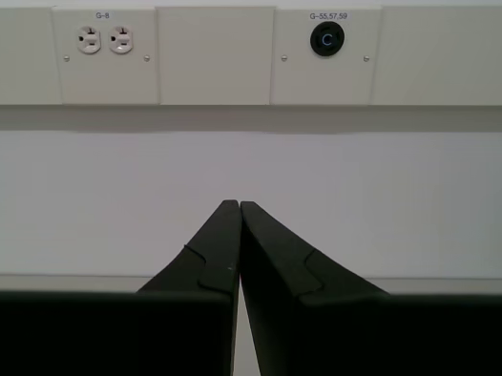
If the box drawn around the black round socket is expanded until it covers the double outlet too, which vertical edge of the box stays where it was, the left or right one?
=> right
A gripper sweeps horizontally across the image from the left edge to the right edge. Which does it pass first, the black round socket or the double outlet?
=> the double outlet
